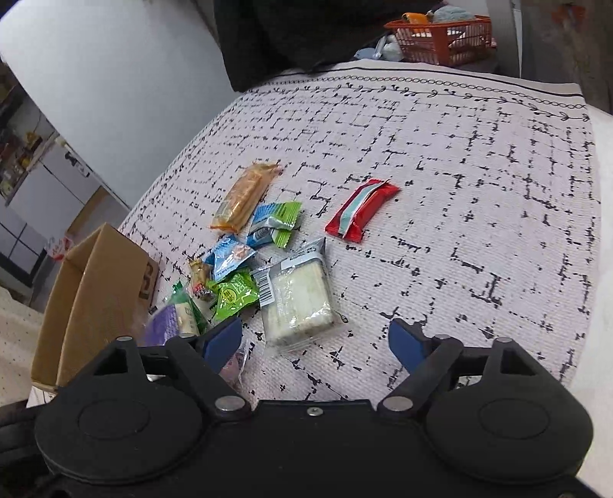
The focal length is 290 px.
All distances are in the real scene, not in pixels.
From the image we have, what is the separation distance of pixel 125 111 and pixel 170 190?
1067 mm

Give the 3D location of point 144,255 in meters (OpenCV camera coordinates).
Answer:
(-0.215, 0.005, 0.315)

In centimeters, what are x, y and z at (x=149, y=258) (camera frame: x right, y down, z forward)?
(-21.3, 0.9, 32.5)

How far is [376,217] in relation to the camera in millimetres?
241

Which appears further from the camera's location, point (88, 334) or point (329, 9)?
point (329, 9)

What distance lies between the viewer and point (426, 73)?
0.34 m

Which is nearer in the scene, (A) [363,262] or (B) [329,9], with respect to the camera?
(A) [363,262]

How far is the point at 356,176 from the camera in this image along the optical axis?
28.2 centimetres

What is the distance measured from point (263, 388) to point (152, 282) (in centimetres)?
22.1

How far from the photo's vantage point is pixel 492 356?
0.238ft

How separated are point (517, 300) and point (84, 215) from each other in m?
2.87

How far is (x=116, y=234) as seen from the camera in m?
0.28

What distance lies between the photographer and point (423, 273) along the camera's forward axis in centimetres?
19.6

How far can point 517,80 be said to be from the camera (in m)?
0.27

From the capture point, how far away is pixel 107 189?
1236 millimetres

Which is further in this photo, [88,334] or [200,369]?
[88,334]

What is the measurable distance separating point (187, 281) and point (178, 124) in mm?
1351
